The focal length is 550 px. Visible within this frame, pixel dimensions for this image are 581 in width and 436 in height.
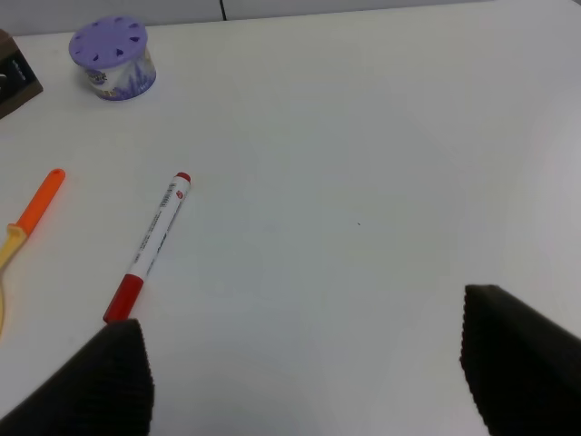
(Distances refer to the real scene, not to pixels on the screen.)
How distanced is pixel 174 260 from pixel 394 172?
202 mm

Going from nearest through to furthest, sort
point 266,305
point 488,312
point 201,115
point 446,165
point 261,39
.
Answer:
point 488,312 → point 266,305 → point 446,165 → point 201,115 → point 261,39

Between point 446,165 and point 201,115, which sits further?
point 201,115

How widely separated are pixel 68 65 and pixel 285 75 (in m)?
0.238

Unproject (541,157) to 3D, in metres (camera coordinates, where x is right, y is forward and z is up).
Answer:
(0.215, 0.482, 0.053)

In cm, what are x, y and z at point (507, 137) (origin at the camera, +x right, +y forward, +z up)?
(19.3, 49.9, 7.3)

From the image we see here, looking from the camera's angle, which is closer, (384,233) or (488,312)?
(488,312)

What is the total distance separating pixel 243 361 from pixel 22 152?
310 millimetres

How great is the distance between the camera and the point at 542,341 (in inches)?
3.58

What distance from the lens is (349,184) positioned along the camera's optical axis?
47.9cm

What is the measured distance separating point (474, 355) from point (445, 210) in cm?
35.5

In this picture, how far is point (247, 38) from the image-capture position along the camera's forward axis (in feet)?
2.009

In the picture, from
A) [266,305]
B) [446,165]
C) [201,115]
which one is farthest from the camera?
[201,115]

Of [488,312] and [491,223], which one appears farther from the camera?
[491,223]

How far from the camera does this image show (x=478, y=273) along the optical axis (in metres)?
0.417

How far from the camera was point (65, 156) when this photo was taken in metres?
0.522

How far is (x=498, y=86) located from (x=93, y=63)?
38.4cm

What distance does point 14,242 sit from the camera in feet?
1.485

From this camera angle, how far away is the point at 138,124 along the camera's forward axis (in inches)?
21.32

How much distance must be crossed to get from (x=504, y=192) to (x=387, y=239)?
10.9 centimetres

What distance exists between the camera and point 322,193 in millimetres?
475

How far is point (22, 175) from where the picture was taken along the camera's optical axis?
511 millimetres

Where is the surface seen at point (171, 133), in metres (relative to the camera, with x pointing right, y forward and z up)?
(-0.116, 0.532, 0.082)
